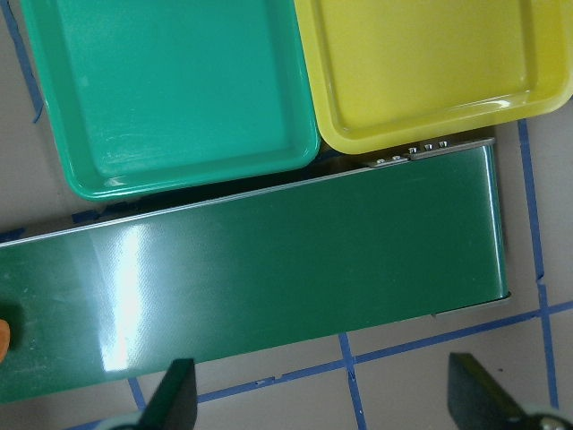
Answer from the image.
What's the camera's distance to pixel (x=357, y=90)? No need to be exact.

43 centimeters

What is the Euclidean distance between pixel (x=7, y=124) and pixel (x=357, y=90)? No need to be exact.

35 centimeters

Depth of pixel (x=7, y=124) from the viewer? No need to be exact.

41 centimeters

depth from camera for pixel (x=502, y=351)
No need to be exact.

49 centimeters

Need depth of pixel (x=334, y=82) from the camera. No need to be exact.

42 centimeters

